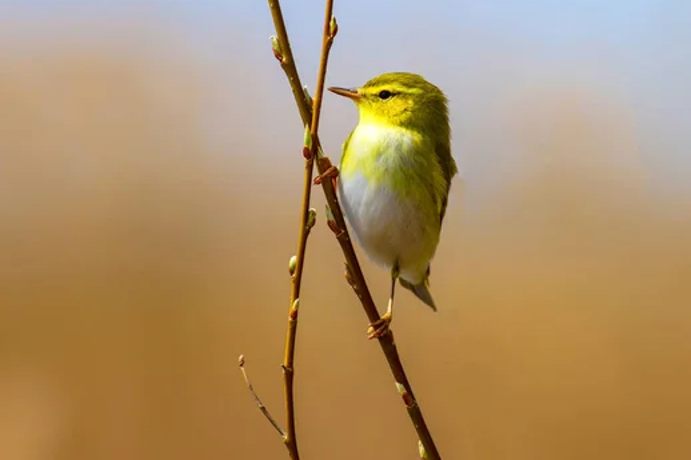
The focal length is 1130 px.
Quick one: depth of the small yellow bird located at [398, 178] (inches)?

About 14.7 inches from the camera.

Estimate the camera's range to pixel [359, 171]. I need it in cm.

37.0 centimeters from the camera.

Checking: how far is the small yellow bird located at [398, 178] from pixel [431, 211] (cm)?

About 2.1 centimeters, straight-line.

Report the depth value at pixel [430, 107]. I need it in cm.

Depth: 39.7 centimeters.

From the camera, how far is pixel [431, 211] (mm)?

Its depth is about 388 millimeters.

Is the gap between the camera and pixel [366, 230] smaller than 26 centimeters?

No.

